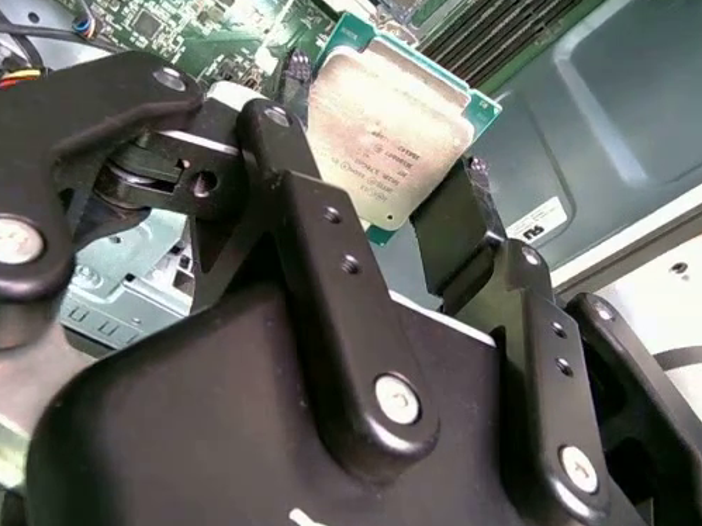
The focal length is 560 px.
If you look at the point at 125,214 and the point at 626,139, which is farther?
the point at 626,139

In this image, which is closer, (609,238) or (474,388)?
(474,388)

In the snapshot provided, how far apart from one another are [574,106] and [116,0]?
234 mm

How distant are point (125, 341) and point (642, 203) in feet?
0.95

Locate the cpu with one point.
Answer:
(391, 123)

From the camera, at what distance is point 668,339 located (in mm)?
364

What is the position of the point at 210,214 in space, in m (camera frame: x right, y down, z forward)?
(-0.029, -0.010, 0.114)

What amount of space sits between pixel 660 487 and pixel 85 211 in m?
0.11

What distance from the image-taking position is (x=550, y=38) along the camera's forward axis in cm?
29.1

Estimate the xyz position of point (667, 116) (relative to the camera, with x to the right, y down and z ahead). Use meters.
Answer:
(0.124, -0.058, 0.218)

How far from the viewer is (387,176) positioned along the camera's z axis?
0.503ft

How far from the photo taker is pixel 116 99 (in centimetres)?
9.2

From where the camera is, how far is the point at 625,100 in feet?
0.79

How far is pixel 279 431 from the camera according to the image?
66mm

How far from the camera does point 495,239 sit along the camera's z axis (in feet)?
0.45

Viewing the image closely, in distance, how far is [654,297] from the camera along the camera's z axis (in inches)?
15.13

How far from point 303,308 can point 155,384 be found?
0.076 ft
